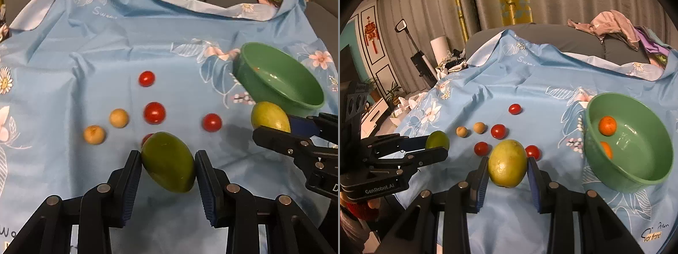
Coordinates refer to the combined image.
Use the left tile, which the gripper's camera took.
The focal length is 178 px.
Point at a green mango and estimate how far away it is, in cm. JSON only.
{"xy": [168, 165], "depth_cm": 10.1}
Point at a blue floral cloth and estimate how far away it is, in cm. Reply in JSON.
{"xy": [55, 73], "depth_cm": 24.3}
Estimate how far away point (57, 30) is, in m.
0.379
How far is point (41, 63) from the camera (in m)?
0.272
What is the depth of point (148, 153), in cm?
10.8
